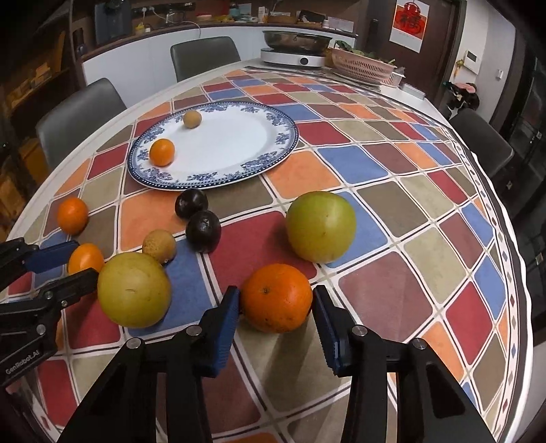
> Before the grasp: does the orange seen at column 275, row 295 fit within a 17 mm grip aperture? (yes/no)
no
> which is nearer, the small tan fruit seen at column 160, row 243 or the blue-rimmed white plate
Of the blue-rimmed white plate and the small tan fruit seen at column 160, row 243, the one nearer the lens is the small tan fruit.
